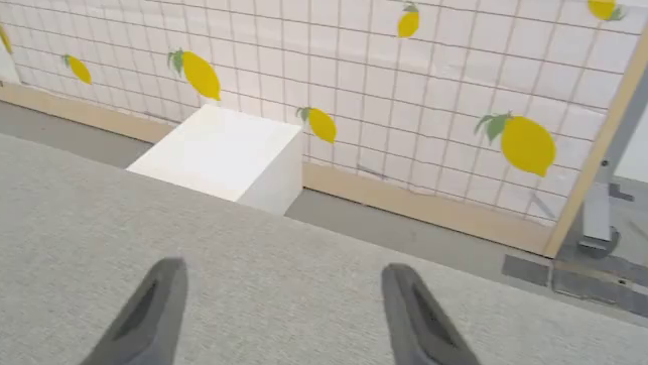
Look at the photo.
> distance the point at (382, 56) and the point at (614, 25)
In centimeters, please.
approximately 29.6 centimeters
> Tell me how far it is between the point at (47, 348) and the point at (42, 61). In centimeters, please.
approximately 104.9 centimeters
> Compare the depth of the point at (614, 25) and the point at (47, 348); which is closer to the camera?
the point at (47, 348)
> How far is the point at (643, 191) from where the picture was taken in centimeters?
approximately 94.3 centimeters
